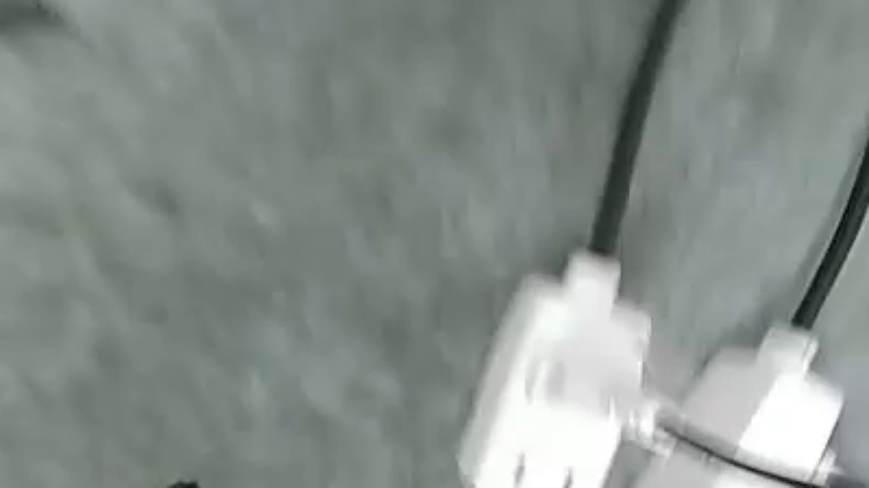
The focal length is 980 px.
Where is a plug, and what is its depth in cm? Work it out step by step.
Pixel: (565, 367)
Edges: (486, 364), (627, 409)
Apparent span = √((627 − 486)² + (409 − 364)²) = 148 px
True span ≈ 3.4 cm
Distance from the camera = focal length × true span / apparent span = 980 × 3.4 / 148 = 22.5 cm
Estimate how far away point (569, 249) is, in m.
0.232
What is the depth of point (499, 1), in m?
0.216
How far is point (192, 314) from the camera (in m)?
0.230
